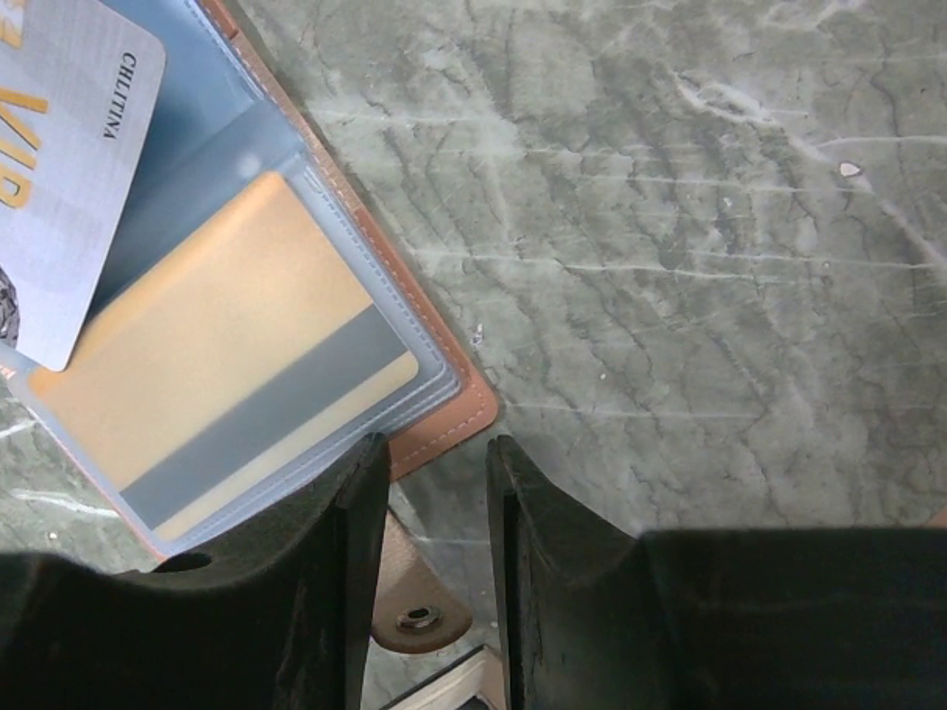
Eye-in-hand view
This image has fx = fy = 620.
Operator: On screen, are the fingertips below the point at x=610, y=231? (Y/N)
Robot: Y.
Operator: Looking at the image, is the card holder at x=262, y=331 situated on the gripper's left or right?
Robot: Hmm, left.
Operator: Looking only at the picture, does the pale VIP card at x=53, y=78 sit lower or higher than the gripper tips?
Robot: The pale VIP card at x=53, y=78 is higher in the picture.
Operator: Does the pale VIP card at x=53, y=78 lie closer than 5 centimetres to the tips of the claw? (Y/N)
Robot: N
